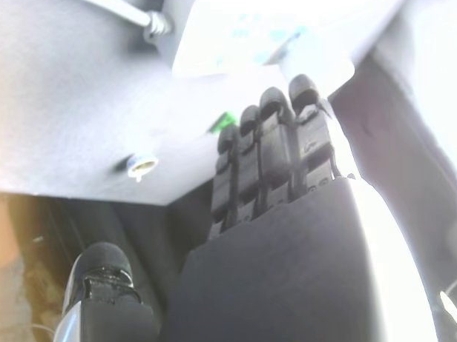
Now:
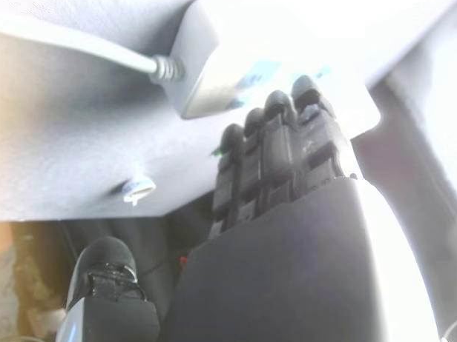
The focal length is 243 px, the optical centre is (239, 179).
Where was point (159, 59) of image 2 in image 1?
[152, 14]
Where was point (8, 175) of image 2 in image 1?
[23, 137]
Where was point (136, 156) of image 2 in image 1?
[137, 127]
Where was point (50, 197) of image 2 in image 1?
[60, 168]
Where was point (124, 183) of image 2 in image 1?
[128, 159]
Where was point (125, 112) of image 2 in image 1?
[124, 74]
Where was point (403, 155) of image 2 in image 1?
[395, 128]
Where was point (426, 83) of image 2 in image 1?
[411, 53]
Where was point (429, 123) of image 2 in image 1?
[417, 93]
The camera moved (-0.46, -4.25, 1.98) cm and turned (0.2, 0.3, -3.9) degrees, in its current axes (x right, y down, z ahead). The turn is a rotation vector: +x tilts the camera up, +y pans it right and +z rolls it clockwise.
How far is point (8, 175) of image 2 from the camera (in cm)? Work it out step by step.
Same point in image 1: (23, 137)
Lens distortion: small
Without the rotation = (23, 137) rotated by (-0.2, -0.3, 3.9) degrees = (24, 123)
Disparity in y = 123 - 175 = -52 px
Pixels from centre = 123 - 179 = -56 px
Depth = (focal length · move down - pixels from centre · move ahead) / disparity = (243 · (-4.25) - (-56) · 1.98) / (-52) = (-1032.75 - (-110.88)) / (-52) = -921.87 / (-52) = 17.7 cm
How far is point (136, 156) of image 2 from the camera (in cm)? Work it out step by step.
Same point in image 1: (137, 127)
Lens distortion: small
Without the rotation = (137, 127) rotated by (-0.2, -0.3, 3.9) degrees = (139, 121)
Disparity in y = 121 - 156 = -35 px
Pixels from centre = 121 - 179 = -58 px
Depth = (focal length · move down - pixels from centre · move ahead) / disparity = (243 · (-4.25) - (-58) · 1.98) / (-35) = (-1032.75 - (-114.84)) / (-35) = -917.91 / (-35) = 26.2 cm
